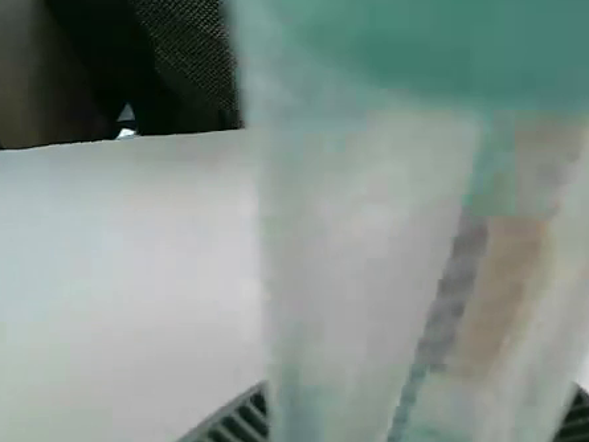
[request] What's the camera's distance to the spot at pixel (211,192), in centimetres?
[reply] 33.7 cm
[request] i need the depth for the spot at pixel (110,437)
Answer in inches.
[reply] 9.2 in
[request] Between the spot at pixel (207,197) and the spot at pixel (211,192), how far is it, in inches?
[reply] 0.2 in
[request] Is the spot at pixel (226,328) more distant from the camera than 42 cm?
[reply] no
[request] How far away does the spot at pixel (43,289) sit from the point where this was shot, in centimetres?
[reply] 29.2 cm
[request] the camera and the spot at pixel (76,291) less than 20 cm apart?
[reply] no
